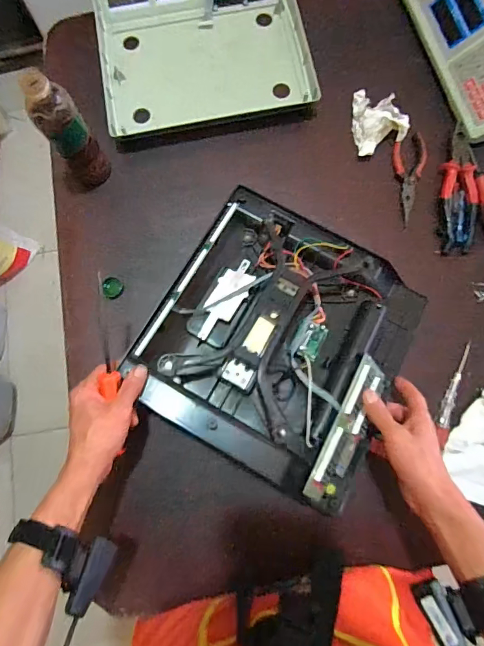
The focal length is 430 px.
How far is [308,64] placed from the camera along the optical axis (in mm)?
661

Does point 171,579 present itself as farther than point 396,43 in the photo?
No

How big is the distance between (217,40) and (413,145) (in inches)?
15.31

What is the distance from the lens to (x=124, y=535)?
591 mm

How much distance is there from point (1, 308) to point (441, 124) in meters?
1.307

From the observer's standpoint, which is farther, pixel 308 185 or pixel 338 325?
pixel 308 185

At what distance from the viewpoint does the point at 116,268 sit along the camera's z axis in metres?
0.651

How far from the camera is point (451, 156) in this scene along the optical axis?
2.163 ft

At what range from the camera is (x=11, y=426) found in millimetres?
1328

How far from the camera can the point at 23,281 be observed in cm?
138.8

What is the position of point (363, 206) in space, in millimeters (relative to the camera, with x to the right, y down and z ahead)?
(190, -184, 669)

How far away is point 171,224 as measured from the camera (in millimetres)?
666

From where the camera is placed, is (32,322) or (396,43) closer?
(396,43)

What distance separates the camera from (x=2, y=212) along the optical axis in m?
1.519

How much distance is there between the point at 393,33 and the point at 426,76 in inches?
4.13

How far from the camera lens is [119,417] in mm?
485

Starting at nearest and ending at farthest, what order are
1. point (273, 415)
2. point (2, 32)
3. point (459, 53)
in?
point (273, 415)
point (459, 53)
point (2, 32)

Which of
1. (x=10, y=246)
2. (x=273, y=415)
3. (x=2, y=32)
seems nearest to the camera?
(x=273, y=415)

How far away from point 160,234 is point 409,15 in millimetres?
575

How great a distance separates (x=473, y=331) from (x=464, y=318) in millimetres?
21

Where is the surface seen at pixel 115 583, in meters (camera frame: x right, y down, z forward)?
(-0.167, 0.339, 0.581)

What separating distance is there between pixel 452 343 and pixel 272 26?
605 millimetres

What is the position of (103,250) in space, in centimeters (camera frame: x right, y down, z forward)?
(-21.8, -11.6, 65.5)
